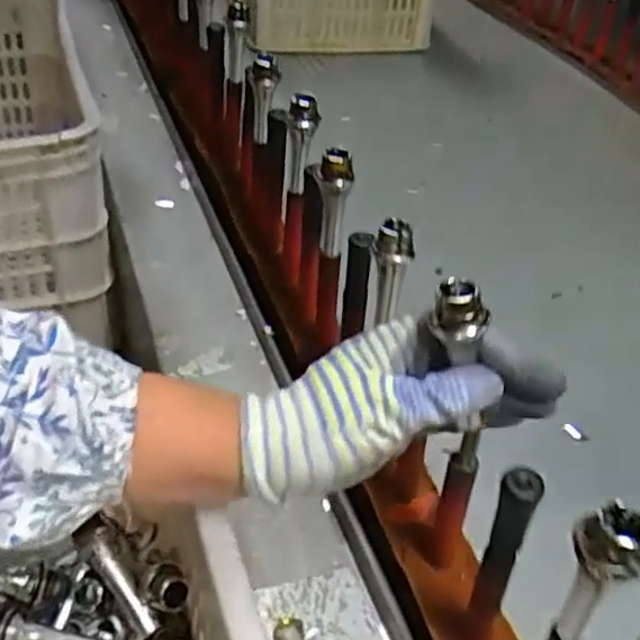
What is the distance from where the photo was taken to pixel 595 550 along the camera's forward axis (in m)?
0.30

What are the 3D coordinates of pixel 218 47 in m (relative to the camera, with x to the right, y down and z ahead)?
(-0.119, -0.320, 0.901)

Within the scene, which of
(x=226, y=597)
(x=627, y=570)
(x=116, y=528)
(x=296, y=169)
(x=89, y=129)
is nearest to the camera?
(x=627, y=570)

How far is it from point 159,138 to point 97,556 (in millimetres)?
691

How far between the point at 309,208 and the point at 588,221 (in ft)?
2.74

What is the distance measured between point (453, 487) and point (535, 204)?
996mm

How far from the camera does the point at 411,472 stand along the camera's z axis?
50.8cm

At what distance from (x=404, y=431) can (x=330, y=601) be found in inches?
6.86

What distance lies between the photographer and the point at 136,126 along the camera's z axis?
1.06 metres

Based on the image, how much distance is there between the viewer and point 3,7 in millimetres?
1283

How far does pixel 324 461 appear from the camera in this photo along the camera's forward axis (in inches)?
14.47

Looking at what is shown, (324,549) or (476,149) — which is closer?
(324,549)

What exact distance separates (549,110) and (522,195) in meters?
0.16

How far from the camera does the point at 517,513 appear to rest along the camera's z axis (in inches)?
14.35

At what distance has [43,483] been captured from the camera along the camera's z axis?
0.35 metres

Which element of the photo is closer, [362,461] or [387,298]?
[362,461]

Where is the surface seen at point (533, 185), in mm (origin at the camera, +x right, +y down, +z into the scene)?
(369, -234, 1335)

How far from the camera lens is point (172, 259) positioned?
81.3cm

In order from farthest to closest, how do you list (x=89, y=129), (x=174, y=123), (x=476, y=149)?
(x=476, y=149) → (x=174, y=123) → (x=89, y=129)

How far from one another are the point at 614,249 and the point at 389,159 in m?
0.41

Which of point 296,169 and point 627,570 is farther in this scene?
point 296,169

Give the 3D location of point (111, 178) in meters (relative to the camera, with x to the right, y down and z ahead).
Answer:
(-0.254, -0.173, 0.940)

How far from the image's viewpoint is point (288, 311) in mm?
745
